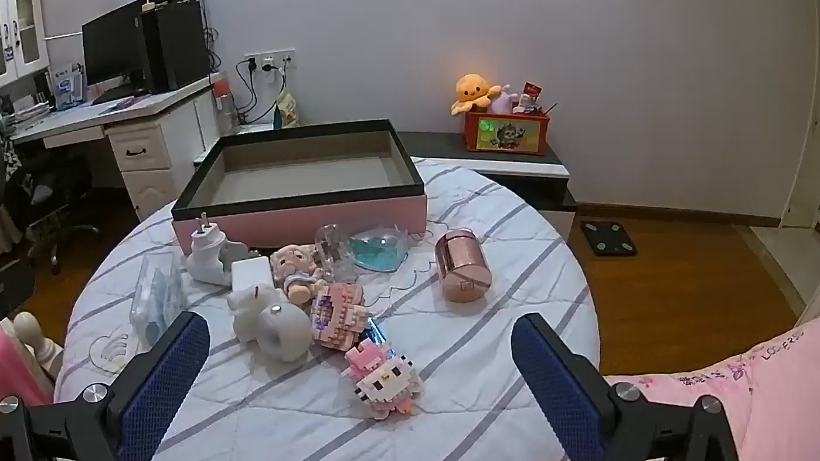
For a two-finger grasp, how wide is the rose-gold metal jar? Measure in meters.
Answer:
0.042 meters
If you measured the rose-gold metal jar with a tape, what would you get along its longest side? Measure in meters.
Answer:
0.066 meters
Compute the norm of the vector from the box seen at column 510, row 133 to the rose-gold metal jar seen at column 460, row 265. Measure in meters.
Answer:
1.164 meters
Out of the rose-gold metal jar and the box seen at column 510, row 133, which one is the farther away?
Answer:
the box
